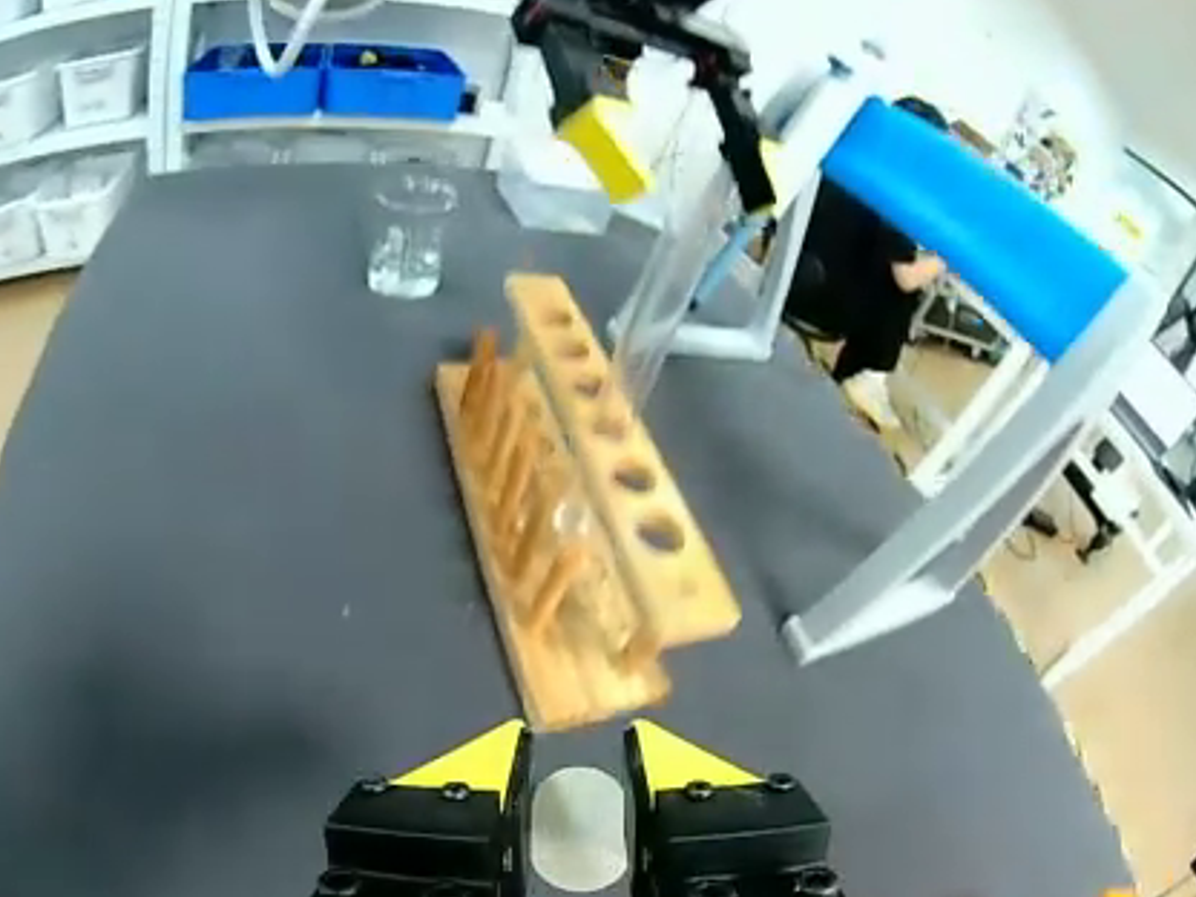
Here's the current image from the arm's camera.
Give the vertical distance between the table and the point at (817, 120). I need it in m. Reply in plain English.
Measured up from the table, the point at (817, 120) is at 0.235 metres.
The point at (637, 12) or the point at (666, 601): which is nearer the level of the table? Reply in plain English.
Of the point at (637, 12) and the point at (666, 601), the point at (666, 601) is lower.
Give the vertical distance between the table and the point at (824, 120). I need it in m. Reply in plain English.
The point at (824, 120) is 0.237 metres above the table.
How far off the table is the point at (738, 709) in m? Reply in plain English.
Measured up from the table, the point at (738, 709) is at 0.000 metres.
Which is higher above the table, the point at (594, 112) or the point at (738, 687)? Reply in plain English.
The one that's higher is the point at (594, 112).
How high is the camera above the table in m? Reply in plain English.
The lens's height over the table is 0.259 metres.
